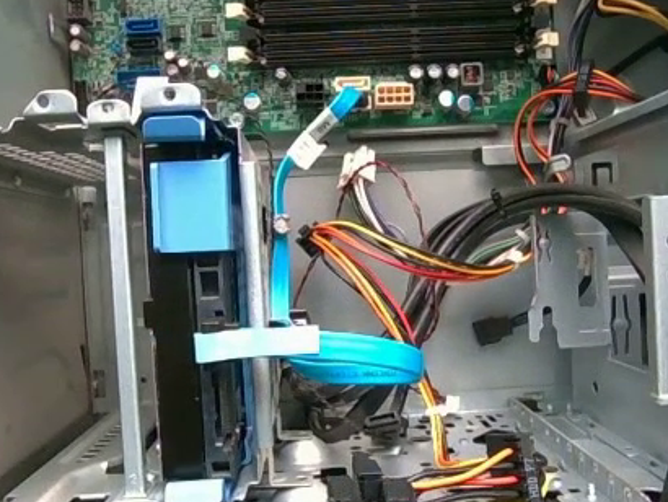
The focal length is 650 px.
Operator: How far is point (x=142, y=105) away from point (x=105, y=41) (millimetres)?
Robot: 166mm
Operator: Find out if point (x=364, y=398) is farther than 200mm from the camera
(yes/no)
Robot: yes
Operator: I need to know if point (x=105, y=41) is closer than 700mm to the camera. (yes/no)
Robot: yes
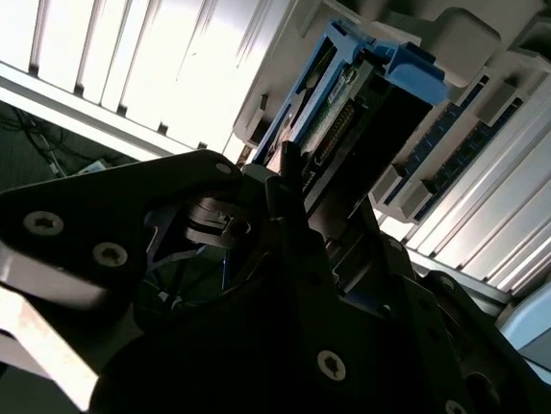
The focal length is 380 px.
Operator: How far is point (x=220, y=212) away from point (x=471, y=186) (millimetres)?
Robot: 346mm
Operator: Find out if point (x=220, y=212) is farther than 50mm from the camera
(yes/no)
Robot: yes
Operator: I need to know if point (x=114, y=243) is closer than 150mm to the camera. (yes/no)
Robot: yes
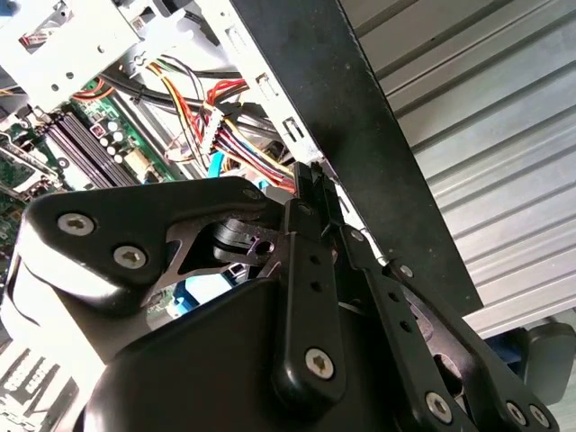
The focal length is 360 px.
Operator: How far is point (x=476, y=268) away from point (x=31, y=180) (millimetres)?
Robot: 485mm
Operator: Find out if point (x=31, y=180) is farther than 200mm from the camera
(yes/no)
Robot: yes
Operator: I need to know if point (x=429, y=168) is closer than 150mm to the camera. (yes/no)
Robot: no
